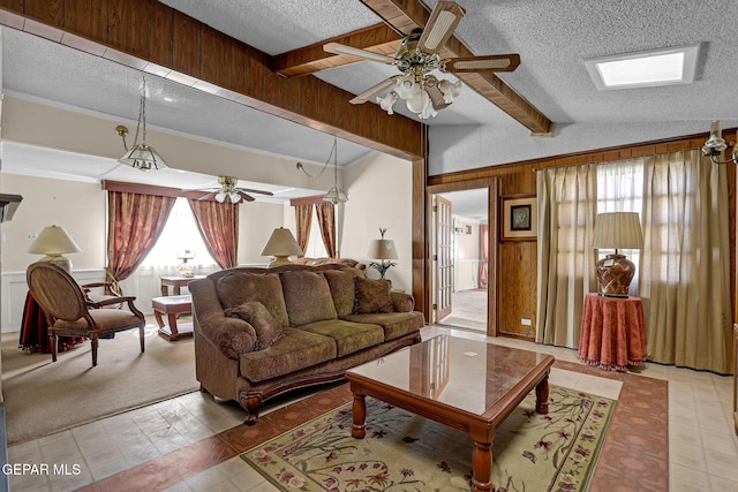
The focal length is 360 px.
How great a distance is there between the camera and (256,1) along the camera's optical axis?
248cm

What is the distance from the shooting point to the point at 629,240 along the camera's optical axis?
3.42m

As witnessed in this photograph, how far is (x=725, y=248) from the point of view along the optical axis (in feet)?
11.3

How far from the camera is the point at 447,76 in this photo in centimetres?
356

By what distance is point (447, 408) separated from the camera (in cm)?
186

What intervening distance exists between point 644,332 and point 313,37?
4081 millimetres

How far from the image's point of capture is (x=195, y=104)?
4289 millimetres

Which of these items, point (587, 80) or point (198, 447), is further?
point (587, 80)

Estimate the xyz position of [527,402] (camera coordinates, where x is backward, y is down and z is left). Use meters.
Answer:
(-2.78, 1.20, -1.21)

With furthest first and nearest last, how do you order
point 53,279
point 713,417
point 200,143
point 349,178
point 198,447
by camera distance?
point 349,178, point 200,143, point 53,279, point 713,417, point 198,447

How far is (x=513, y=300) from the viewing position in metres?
4.89

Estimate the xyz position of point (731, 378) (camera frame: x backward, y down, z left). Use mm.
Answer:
(-3359, 1226, -3353)

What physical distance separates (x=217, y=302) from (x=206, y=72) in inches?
72.2

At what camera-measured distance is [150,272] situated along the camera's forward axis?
6.52 metres

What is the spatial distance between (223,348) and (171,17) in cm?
241

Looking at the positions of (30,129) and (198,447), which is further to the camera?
(30,129)

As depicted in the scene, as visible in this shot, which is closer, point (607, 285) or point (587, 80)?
point (587, 80)

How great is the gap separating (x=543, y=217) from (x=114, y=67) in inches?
191

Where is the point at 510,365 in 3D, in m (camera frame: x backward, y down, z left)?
(-2.47, 0.82, -0.96)

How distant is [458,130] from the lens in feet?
17.7

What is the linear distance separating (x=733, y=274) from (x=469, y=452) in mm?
3242

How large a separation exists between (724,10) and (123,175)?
6.66 m

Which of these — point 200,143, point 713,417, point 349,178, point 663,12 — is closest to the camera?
point 663,12
